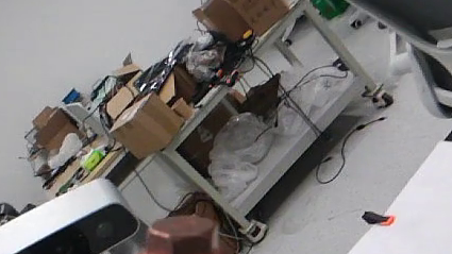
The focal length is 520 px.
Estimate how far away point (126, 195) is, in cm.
280.8
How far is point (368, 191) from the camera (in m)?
2.100
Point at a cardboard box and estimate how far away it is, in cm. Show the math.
Location: (146, 129)
Opposite edges: (127, 148), (166, 106)
Span in pixels = √((166 - 127)² + (148 - 106)²) = 57 px
Physical span ≈ 27.2 cm
Depth = focal length · physical span / span in pixels = 520 · 27.2 / 57 = 248.1 cm
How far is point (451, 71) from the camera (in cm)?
128.3
